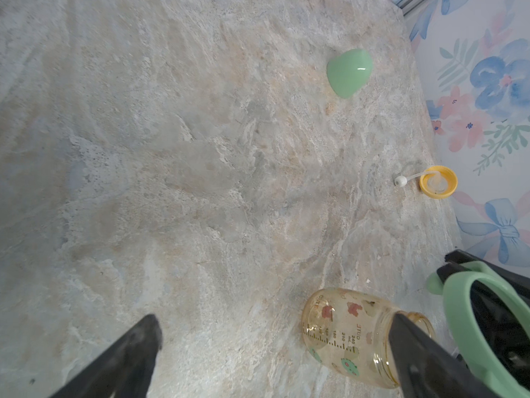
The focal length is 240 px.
1. Q: lateral offset of the jar located at [346, 322] from the end effector's fingertips. [cm] Reply in plain English.
With respect to the gripper tips, the lateral displacement of the jar located at [346, 322] is 5.9cm to the right.
